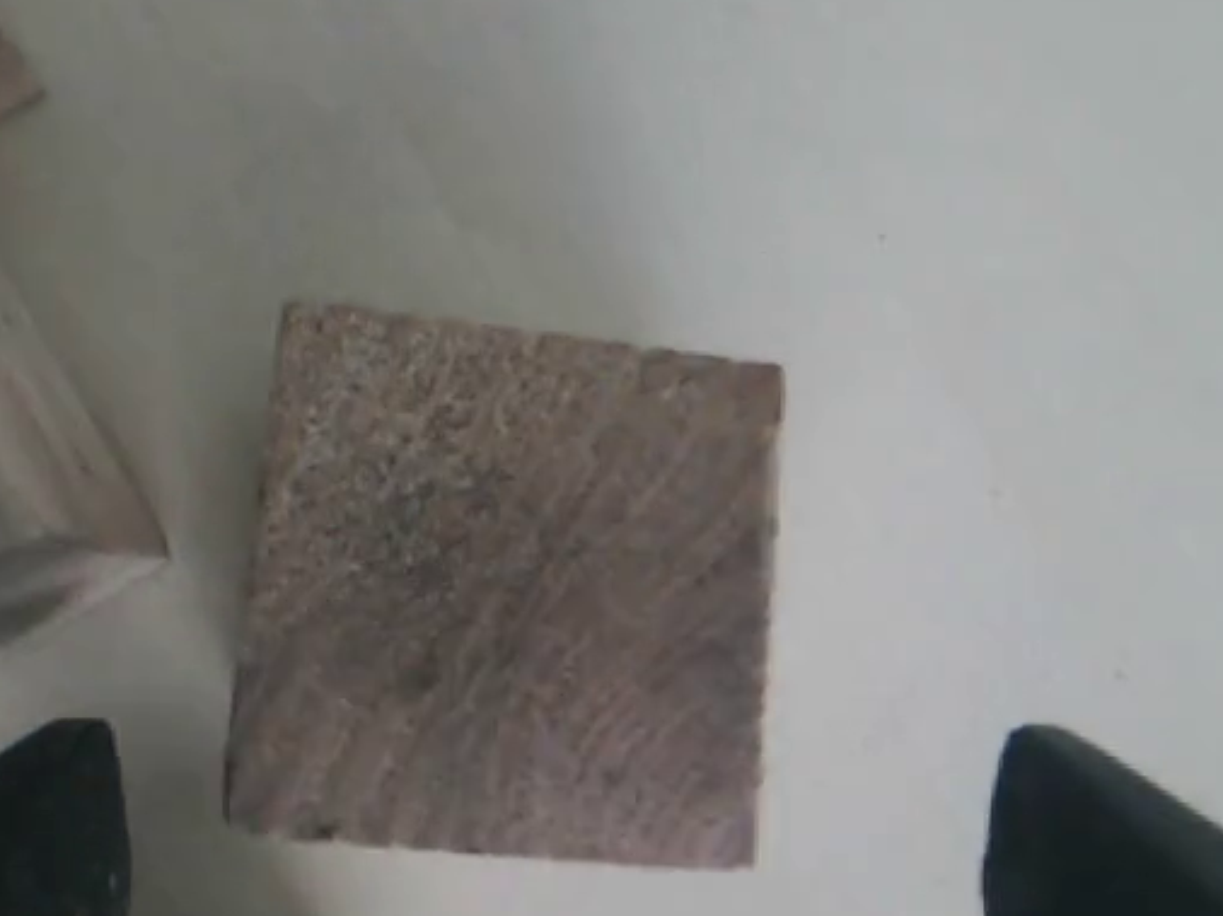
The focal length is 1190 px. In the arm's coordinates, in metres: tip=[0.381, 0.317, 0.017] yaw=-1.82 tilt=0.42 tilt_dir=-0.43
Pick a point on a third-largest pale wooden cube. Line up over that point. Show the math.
Third-largest pale wooden cube: pixel (513, 583)
Where the gripper would land: (549, 793)
Offset right in the image ≈ -0.004 m
Offset up in the image ≈ 0.022 m
Image right, in the arm's axes = (cos(yaw), sin(yaw)) = (cos(-1.82), sin(-1.82)) = (-0.247, -0.969)
Image up, in the arm's axes = (-sin(yaw), cos(yaw)) = (0.969, -0.247)
Move = offset right * image right + offset up * image up = -0.004 * (-0.247, -0.969) + 0.022 * (0.969, -0.247) = (0.022, -0.002) m
Target = tip + move = (0.381, 0.317) + (0.022, -0.002) = (0.403, 0.315) m
Distance to move = sqrt(0.022^2 + (-0.002)^2) = 0.022 m
Lined up before the move (within 0.02 m)? 0.022 >= 0.02, so no
